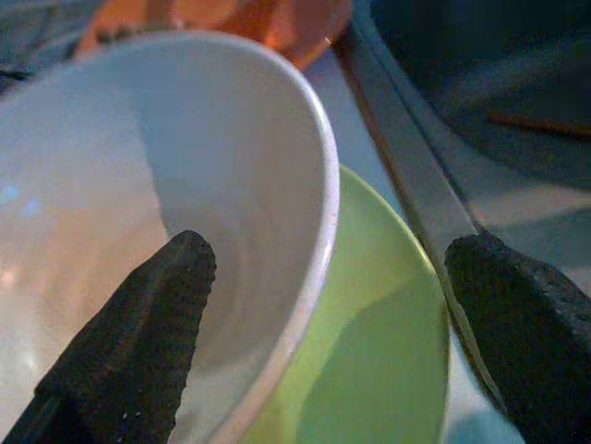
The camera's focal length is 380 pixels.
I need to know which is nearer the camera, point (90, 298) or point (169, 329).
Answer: Point (169, 329) sits closer.
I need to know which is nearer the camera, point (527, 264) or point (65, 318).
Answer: Point (527, 264) sits closer.
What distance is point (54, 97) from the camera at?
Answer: Maybe 5.3 inches.
